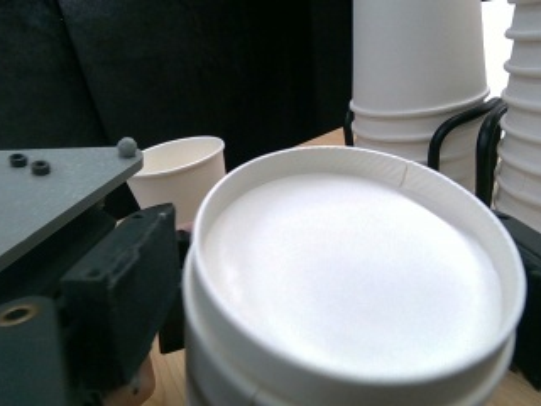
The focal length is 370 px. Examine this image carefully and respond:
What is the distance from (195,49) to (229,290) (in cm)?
124.8

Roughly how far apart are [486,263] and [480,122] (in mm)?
163

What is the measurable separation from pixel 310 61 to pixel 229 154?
18.26 inches

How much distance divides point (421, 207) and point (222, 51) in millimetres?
1266

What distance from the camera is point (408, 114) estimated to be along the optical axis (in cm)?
20.9

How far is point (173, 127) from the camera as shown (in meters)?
1.217

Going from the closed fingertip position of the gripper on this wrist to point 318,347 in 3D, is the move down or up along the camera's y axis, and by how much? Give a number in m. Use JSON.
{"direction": "down", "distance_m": 0.018}

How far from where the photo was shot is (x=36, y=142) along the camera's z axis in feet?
3.390

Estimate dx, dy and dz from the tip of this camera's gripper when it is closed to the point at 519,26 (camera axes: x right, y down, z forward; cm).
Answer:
(9.5, -8.2, 4.1)

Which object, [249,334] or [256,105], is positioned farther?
[256,105]

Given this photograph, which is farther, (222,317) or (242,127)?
(242,127)

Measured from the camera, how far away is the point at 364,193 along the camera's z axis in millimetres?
94

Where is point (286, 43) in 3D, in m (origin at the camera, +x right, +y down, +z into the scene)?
(0.061, -0.592, 1.356)

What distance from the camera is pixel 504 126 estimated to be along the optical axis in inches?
6.84

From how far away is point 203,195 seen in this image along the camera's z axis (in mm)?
293

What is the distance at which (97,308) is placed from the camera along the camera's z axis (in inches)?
2.51

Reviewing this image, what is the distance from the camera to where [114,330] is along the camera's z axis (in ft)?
0.214

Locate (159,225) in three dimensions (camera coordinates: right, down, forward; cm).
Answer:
(-2.5, 0.5, 8.4)

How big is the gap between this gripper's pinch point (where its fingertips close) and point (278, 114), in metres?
1.347

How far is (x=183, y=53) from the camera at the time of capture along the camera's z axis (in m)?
1.170

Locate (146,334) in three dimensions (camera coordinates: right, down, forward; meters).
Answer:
(-0.025, 0.027, 0.076)

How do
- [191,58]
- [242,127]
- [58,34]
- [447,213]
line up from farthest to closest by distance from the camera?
[242,127], [191,58], [58,34], [447,213]

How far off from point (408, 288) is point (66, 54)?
119.0 cm

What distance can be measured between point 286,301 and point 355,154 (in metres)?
0.049

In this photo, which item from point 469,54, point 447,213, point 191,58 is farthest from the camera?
point 191,58

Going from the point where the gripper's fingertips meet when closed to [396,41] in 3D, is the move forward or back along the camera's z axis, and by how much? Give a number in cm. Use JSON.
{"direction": "forward", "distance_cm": 9.0}

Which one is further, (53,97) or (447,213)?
(53,97)
